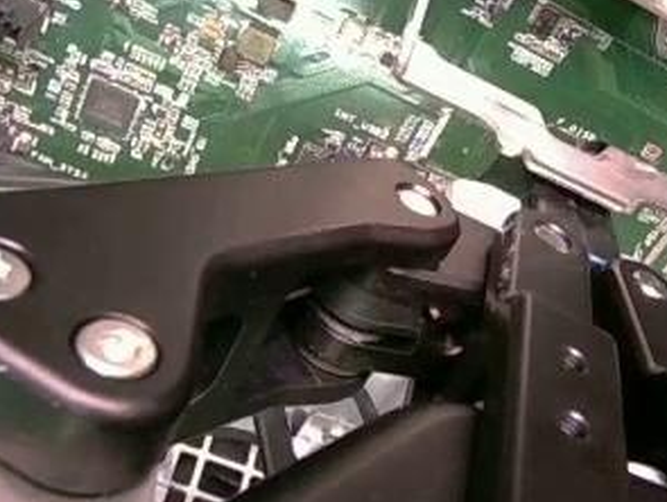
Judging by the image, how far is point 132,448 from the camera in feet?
0.236

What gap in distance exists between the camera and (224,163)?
0.212 m

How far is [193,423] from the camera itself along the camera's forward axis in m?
0.100

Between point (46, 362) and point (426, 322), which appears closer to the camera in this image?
point (46, 362)

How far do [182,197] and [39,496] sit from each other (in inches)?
1.35

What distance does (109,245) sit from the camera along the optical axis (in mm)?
85

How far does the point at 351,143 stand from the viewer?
0.205 meters

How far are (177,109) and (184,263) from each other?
0.410 ft

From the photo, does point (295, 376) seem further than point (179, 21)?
No

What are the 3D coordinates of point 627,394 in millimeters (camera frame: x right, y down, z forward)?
(36, 18, 108)

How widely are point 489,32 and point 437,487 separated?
0.129 m

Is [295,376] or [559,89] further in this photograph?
[559,89]

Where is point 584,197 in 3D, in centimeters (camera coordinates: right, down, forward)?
(4.2, -0.9, 14.7)

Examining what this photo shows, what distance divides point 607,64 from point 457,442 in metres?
0.126

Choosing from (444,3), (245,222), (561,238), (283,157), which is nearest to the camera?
(245,222)

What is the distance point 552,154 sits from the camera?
0.149 metres

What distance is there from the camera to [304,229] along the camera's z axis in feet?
0.327

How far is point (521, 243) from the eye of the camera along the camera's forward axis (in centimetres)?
11.9

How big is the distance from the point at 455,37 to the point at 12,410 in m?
0.139

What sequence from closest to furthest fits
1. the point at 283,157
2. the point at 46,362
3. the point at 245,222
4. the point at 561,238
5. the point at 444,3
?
the point at 46,362 < the point at 245,222 < the point at 561,238 < the point at 444,3 < the point at 283,157

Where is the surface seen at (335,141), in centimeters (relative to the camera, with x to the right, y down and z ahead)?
(0.1, -2.5, 20.5)

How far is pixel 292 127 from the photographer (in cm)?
20.4

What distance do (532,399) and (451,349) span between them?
0.034 metres
